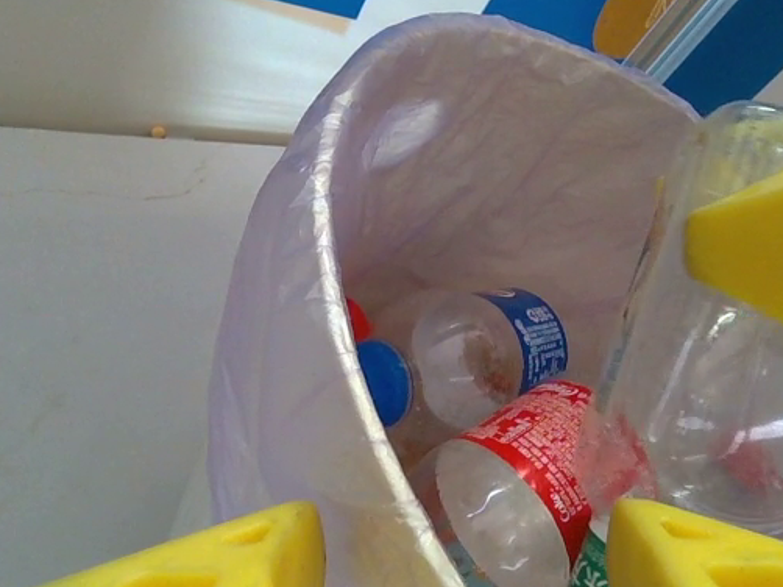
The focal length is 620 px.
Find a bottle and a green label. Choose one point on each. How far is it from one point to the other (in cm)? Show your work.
Bottle: pixel (496, 490), depth ≈ 18.0 cm
Green label: pixel (587, 586), depth ≈ 17.2 cm
Gap in the image plane ≈ 3.5 cm
Depth gap = 18.0 - 17.2 = 0.8 cm
Straight-line distance = √(gap in the image plane² + depth gap²) = √(3.5² + 0.8²) = 3.6 cm
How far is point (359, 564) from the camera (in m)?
0.092
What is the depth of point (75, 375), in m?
0.359
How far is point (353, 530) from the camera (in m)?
0.092
